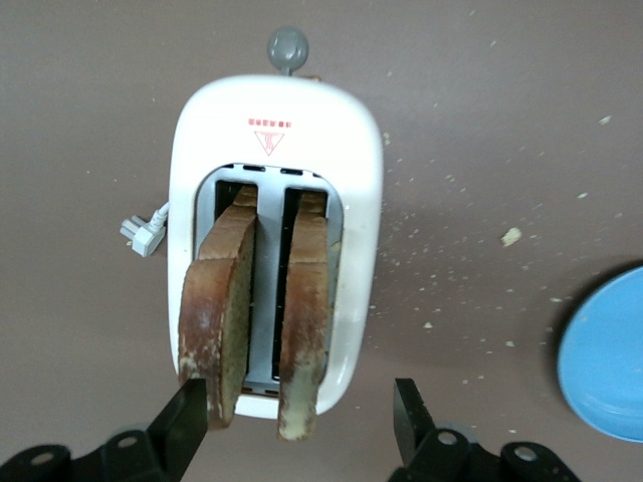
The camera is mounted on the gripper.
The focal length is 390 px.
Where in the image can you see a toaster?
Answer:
(276, 216)
